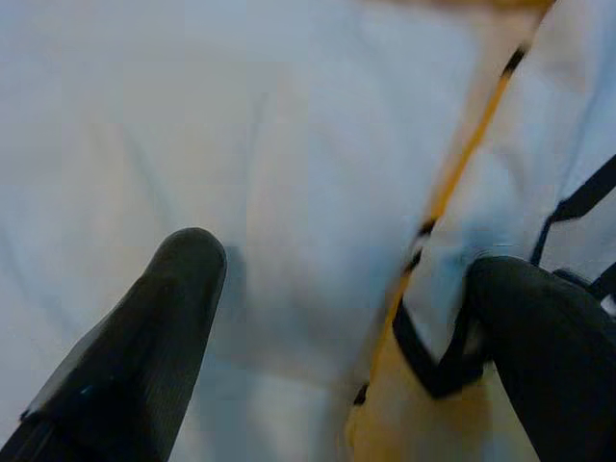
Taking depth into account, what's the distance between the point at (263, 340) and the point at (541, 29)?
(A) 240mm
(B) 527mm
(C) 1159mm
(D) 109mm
(D) 109mm

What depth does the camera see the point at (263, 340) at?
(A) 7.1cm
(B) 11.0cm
(B) 11.0cm

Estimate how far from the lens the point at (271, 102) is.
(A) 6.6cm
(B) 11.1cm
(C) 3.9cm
(B) 11.1cm

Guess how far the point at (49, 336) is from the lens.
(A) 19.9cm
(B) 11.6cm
(B) 11.6cm

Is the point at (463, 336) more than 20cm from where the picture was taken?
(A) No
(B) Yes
(A) No

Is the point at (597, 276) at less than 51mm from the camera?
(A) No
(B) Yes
(A) No

